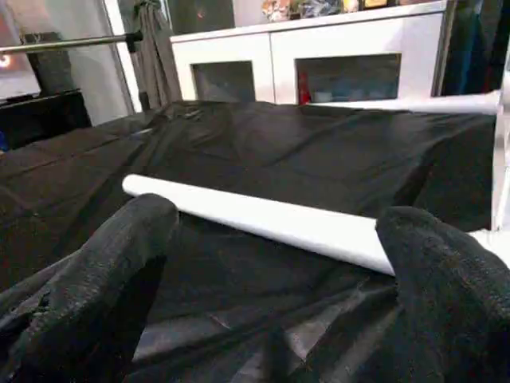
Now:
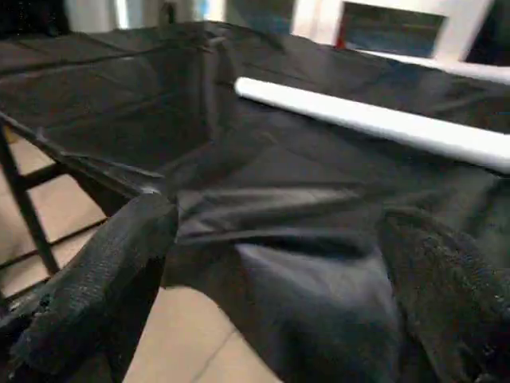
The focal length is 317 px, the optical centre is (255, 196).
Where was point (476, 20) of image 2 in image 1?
[436, 49]
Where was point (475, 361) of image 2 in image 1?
on the gripper
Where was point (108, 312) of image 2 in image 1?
on the gripper
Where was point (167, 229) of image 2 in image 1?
on the gripper
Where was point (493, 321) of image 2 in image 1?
on the gripper
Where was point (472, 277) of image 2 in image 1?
on the gripper
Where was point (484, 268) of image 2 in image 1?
on the gripper
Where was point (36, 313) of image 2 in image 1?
on the gripper
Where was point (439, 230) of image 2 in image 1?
on the gripper
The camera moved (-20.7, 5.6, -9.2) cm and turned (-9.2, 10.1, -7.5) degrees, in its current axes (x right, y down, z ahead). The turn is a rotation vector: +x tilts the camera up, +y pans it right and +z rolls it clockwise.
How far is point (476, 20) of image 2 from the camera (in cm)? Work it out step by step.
Same point in image 1: (436, 49)
Lens distortion: small
Corrected for the turn = (436, 49) rotated by (9.2, -10.1, 7.5) degrees = (400, 21)
Parallax in x = 400 - 476 = -76 px
Pixels from centre = 400 - 255 = 145 px
Depth = (focal length * move right - pixels from centre * move ahead) / parallax = (317 * (-20.7) - 145 * (-9.2)) / (-76) = (-6561.9 - (-1334)) / (-76) = -5227.9 / (-76) = 68.8 cm
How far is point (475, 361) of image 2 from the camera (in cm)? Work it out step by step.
Same point in image 1: it moves with the camera, so can't triangulate
Depth by eye: about 6.4 cm
